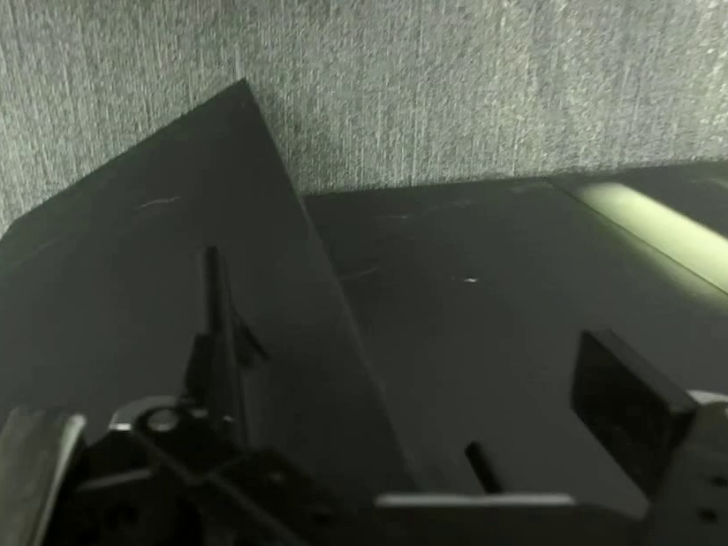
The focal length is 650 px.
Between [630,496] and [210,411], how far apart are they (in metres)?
0.264

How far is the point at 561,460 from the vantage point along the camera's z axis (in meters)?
0.343

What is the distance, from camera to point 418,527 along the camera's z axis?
9.2cm

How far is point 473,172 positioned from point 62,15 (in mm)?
541

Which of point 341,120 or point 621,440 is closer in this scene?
point 621,440

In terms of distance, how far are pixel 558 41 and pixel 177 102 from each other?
1.567ft

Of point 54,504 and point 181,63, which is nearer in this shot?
point 54,504

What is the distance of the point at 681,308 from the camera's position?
50.7 cm

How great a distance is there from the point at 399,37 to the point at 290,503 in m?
0.780

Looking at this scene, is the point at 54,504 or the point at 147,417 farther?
the point at 147,417

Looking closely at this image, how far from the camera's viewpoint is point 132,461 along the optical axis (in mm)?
106

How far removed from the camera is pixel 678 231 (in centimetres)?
65.3

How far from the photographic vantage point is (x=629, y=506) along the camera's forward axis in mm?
314

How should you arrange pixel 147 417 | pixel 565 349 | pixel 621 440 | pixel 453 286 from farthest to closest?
pixel 453 286 → pixel 565 349 → pixel 621 440 → pixel 147 417

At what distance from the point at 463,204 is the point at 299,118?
9.36 inches

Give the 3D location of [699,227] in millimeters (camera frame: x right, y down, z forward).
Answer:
(316, -43, 663)

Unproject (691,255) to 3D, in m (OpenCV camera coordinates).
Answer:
(0.280, -0.014, 0.599)

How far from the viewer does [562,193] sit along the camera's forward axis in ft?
2.493

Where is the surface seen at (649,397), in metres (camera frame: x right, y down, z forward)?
(0.056, 0.025, 0.137)

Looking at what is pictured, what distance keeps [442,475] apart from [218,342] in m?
0.212

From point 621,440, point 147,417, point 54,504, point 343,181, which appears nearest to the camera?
point 54,504

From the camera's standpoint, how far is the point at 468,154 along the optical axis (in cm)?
87.8

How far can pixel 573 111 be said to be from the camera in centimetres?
89.0
